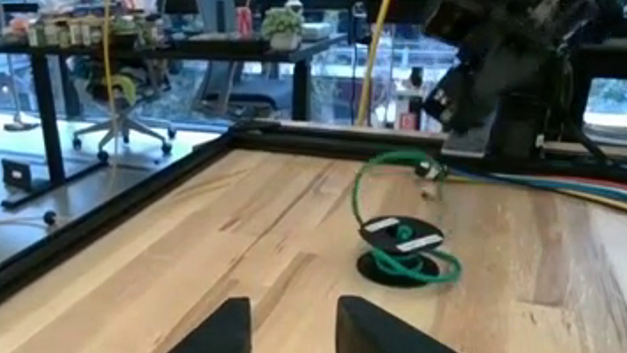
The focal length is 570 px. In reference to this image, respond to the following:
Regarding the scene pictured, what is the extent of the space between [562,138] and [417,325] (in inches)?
18.15

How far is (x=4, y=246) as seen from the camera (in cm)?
231.1

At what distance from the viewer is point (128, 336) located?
38.2 cm

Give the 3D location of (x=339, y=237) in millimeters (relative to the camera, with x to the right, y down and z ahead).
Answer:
(23, 59, 551)

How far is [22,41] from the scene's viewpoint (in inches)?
93.50

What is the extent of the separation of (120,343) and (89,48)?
2.16 m

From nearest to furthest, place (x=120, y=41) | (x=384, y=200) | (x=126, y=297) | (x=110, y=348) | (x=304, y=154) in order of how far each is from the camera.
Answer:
1. (x=110, y=348)
2. (x=126, y=297)
3. (x=384, y=200)
4. (x=304, y=154)
5. (x=120, y=41)

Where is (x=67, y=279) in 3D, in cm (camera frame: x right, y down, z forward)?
(-20.6, 8.6, 45.0)

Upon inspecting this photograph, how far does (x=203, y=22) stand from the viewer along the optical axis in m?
2.41

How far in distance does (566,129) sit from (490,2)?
269 mm

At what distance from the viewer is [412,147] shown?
790 millimetres

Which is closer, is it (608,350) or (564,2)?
(608,350)

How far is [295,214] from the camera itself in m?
0.60

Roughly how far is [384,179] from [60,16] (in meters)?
2.12

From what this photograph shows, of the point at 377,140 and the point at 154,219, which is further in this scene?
the point at 377,140

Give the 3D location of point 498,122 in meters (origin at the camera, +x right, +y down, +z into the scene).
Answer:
(0.214, -0.061, 0.717)

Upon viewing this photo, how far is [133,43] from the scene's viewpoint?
2288 mm

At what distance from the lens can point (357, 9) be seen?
123.4cm

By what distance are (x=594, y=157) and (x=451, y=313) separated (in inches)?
15.21

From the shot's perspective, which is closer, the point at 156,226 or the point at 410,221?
the point at 410,221

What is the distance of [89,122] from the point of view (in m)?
4.00

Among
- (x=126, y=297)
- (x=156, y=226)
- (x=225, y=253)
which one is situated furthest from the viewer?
(x=156, y=226)

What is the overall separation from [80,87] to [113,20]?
165.3 centimetres
